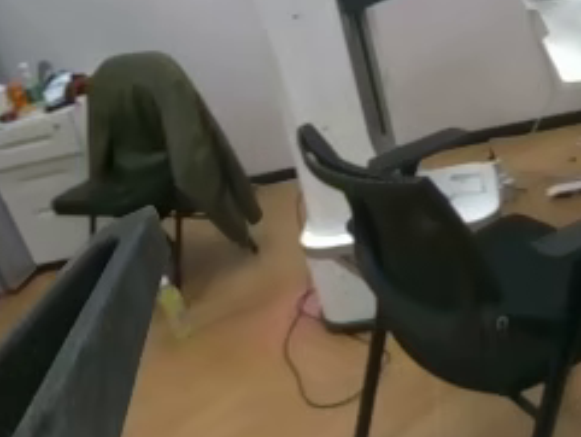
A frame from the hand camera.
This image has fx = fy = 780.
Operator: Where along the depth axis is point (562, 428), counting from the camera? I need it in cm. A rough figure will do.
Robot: 162 centimetres
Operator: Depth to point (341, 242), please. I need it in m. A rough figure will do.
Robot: 2.09 metres
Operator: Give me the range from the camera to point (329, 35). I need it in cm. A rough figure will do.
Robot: 193 centimetres
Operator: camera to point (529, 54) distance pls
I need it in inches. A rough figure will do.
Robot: 125 inches
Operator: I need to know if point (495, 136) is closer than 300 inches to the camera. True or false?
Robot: true
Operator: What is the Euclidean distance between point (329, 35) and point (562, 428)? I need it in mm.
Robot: 1073 millimetres
